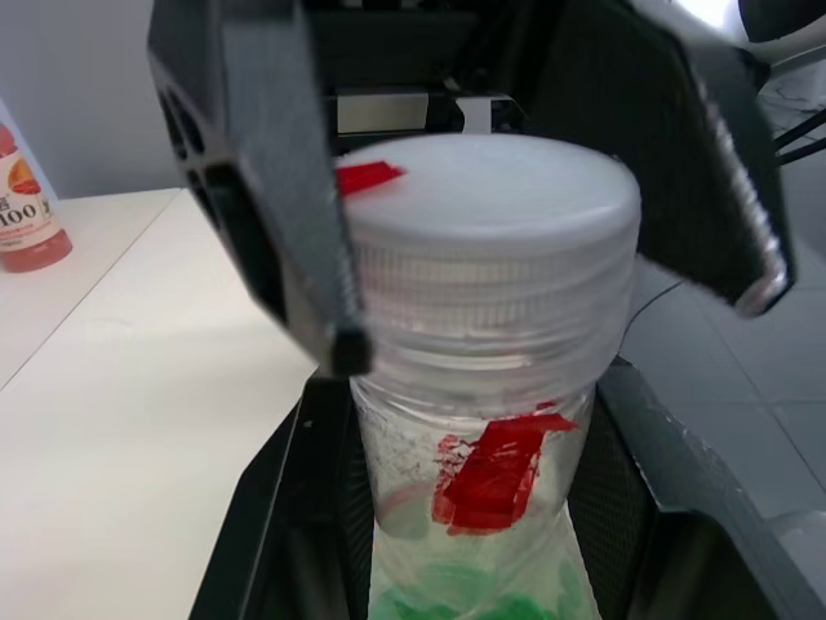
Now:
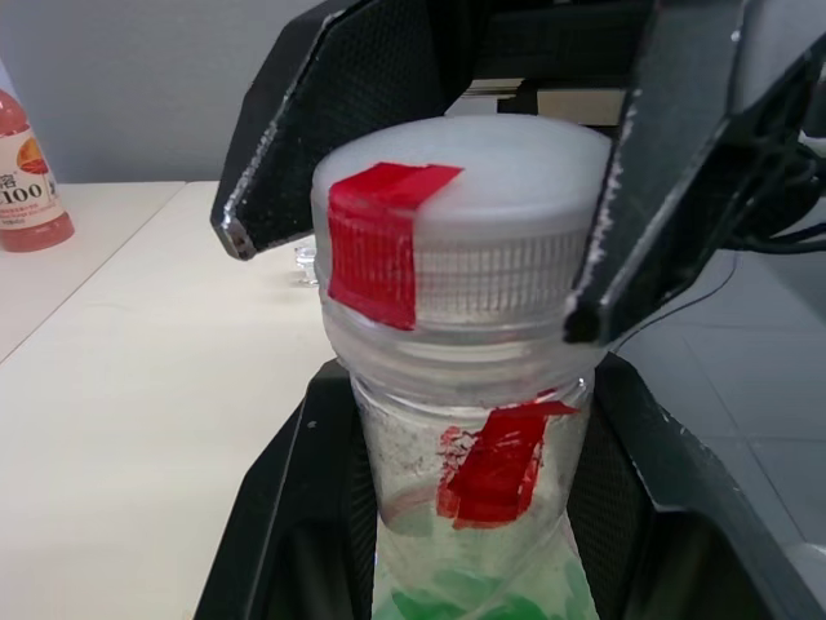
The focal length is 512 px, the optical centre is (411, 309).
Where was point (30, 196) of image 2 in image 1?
[25, 217]
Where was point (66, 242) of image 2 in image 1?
[65, 258]
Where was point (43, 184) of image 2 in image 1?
[36, 203]
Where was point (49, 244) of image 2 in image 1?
[48, 262]
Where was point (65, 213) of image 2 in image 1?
[61, 230]
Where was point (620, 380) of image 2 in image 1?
on the gripper
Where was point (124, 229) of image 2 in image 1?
[121, 241]
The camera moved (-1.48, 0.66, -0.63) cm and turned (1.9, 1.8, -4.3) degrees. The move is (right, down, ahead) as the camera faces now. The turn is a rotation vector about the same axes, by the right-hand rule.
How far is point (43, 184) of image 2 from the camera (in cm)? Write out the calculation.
In image 1: (36, 203)
Lens distortion: small
Without the rotation = (36, 203) rotated by (-1.9, -1.8, 4.3) degrees = (22, 189)
Parallax in x = 22 − 43 = -21 px
Pixels from centre = 22 − 411 = -389 px
Depth = (focal length × move right − pixels from centre × move ahead) / parallax = (512 × (-1.48) − (-389) × (-0.63)) / (-21) = (-757.76 − 245.07) / (-21) = -1002.83 / (-21) = 47.8 cm
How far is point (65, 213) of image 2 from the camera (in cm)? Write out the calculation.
In image 1: (61, 230)
Lens distortion: small
Without the rotation = (61, 230) rotated by (-1.9, -1.8, 4.3) degrees = (45, 219)
Parallax in x = 45 − 65 = -20 px
Pixels from centre = 45 − 411 = -366 px
Depth = (focal length × move right − pixels from centre × move ahead) / parallax = (512 × (-1.48) − (-366) × (-0.63)) / (-20) = (-757.76 − 230.58) / (-20) = -988.34 / (-20) = 49.4 cm
